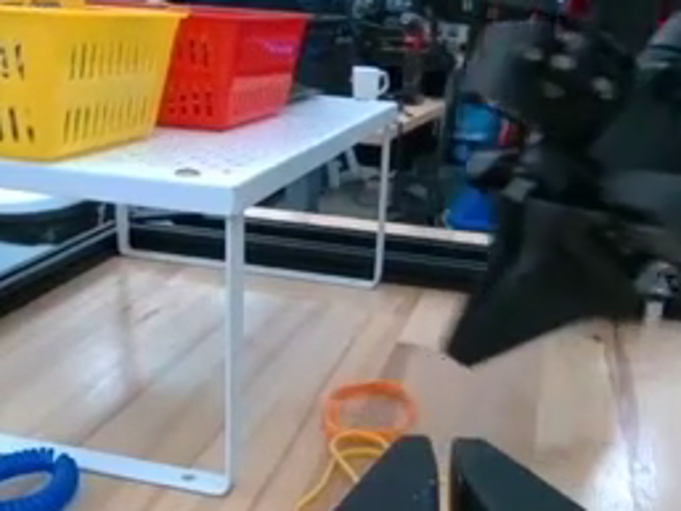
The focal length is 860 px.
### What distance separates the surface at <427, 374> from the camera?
503 millimeters.

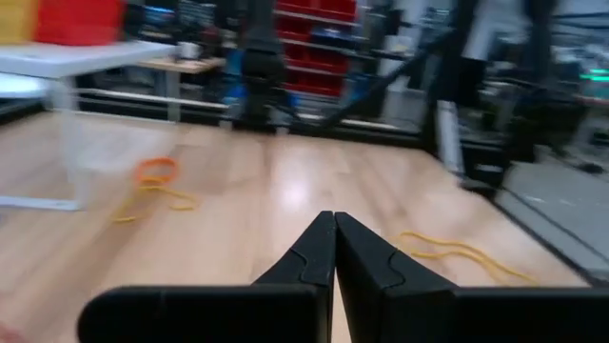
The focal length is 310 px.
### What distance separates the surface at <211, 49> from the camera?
2423 millimeters.

